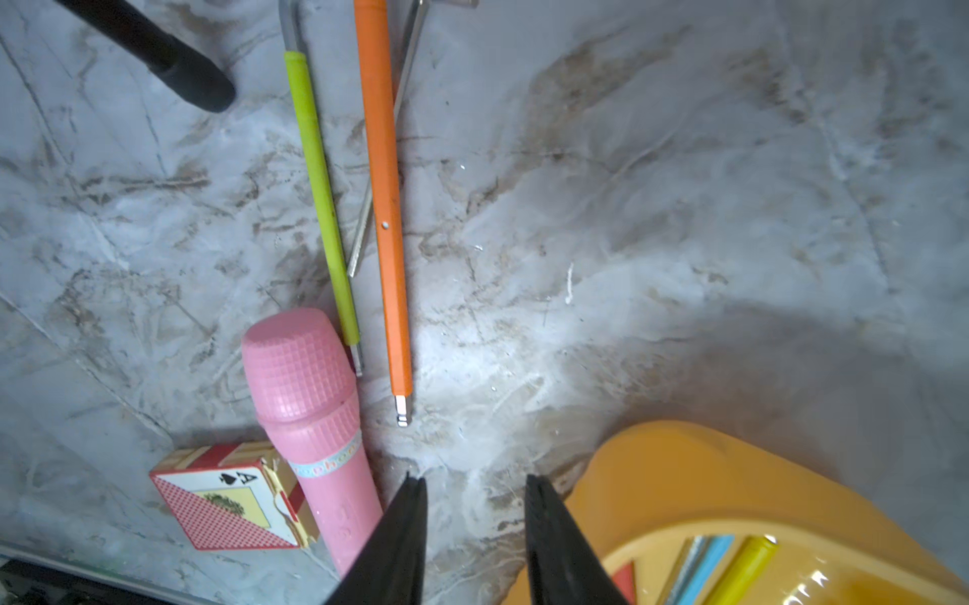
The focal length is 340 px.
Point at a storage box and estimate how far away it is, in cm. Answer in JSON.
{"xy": [230, 490], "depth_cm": 20.7}
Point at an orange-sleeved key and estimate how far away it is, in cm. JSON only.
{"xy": [388, 244], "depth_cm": 14.8}
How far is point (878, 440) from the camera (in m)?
0.156
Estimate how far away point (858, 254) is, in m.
0.133
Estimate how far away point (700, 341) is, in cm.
15.4
